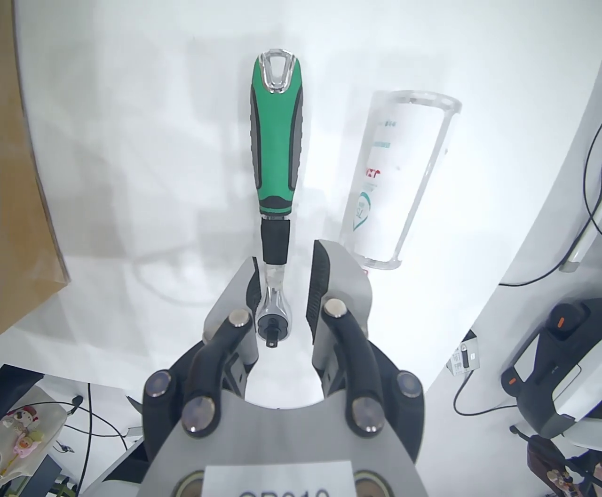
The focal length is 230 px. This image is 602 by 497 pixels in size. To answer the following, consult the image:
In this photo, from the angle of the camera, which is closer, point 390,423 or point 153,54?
point 390,423

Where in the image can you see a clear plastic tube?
[399, 183]

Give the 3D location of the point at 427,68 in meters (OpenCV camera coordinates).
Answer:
(0.078, -0.106, 0.124)

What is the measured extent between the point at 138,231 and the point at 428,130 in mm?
207

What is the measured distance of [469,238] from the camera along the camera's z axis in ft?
0.57

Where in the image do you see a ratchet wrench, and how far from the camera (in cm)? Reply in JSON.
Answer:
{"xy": [275, 140], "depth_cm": 12.0}

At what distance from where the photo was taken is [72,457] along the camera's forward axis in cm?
131.0

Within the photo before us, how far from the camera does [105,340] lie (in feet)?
0.76

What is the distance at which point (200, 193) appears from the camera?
0.532 ft

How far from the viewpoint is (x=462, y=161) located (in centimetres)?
14.7

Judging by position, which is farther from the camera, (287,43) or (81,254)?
(81,254)

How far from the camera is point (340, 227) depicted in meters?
0.17

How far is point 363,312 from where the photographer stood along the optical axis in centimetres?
8.5

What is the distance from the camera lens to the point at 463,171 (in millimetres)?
150

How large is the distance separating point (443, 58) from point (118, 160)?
0.715 feet

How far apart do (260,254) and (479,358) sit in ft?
4.21

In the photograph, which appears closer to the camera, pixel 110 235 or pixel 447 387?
pixel 110 235

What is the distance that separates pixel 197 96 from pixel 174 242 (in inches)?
4.19

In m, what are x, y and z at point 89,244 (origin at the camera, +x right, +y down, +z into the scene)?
(-0.170, -0.004, 0.182)
